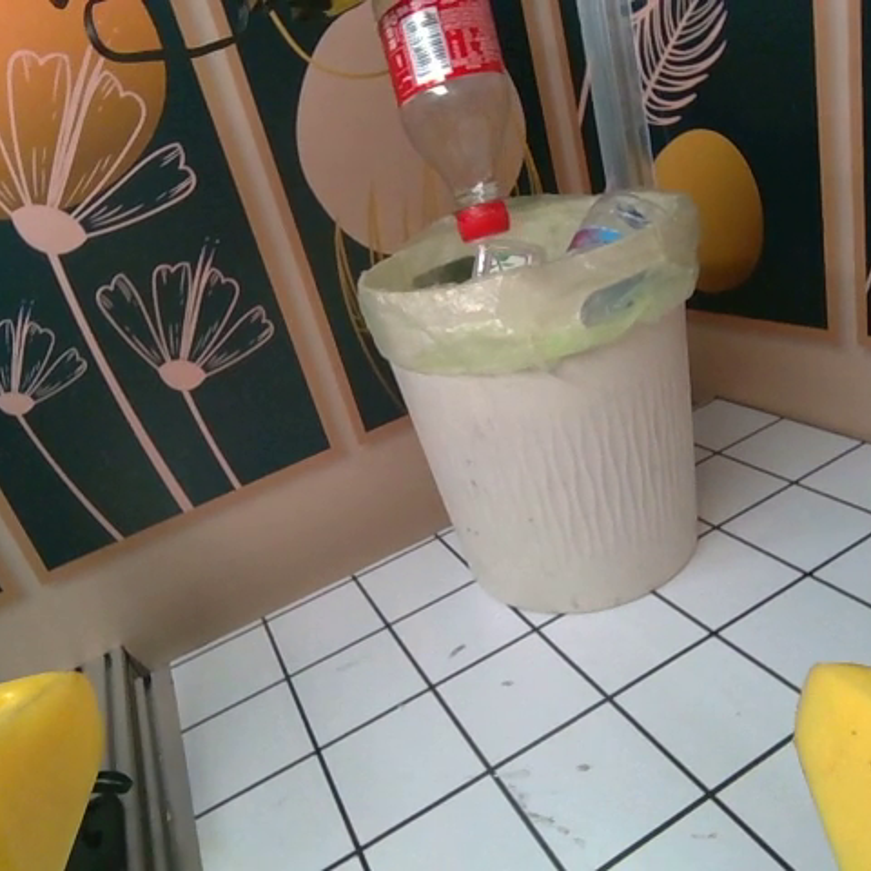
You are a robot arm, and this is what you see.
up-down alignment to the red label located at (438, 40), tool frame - Up 9.5 centimeters
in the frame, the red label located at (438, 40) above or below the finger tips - Above
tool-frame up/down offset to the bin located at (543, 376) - Down 10.8 centimeters
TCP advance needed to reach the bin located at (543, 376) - 39.6 centimeters
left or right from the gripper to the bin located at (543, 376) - Right
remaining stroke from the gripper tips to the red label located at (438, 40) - 35.9 centimeters
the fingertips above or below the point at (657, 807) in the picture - Above
